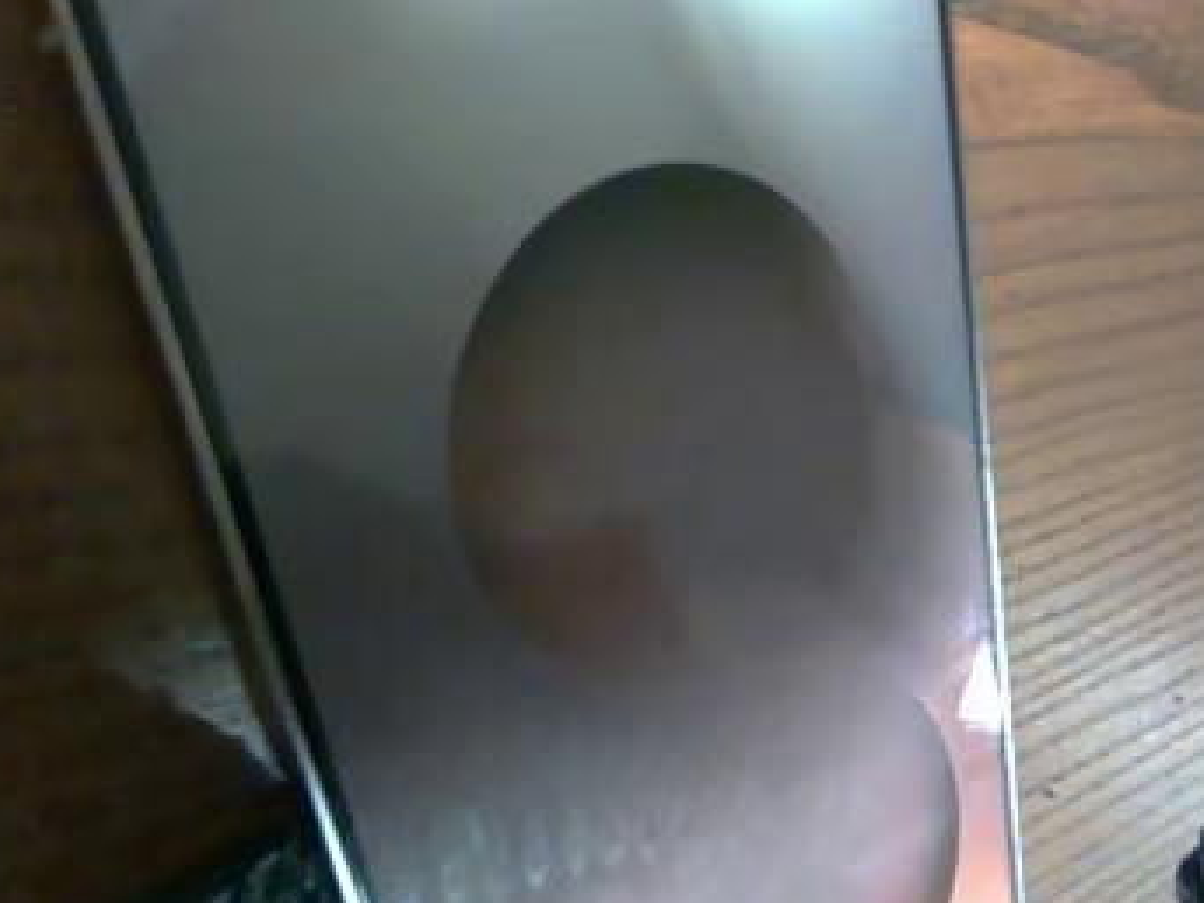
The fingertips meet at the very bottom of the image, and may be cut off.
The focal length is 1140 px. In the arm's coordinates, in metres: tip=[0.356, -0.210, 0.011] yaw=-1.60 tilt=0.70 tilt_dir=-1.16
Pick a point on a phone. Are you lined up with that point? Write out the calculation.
Phone: pixel (523, 113)
Where the gripper would land, going straight down: (639, 819)
Offset right in the image ≈ -0.011 m
Offset up in the image ≈ 0.063 m
Image right, in the arm's axes = (cos(yaw), sin(yaw)) = (cos(-1.60), sin(-1.60)) = (-0.029, -1.000)
Image up, in the arm's axes = (-sin(yaw), cos(yaw)) = (1.000, -0.029)
Move = offset right * image right + offset up * image up = -0.011 * (-0.029, -1.000) + 0.063 * (1.000, -0.029) = (0.063, 0.009) m
Target = tip + move = (0.356, -0.210) + (0.063, 0.009) = (0.419, -0.201) m
Distance to move = sqrt(0.063^2 + 0.009^2) = 0.064 m
Lined up (within 0.02 m)? 0.064 >= 0.02, so no
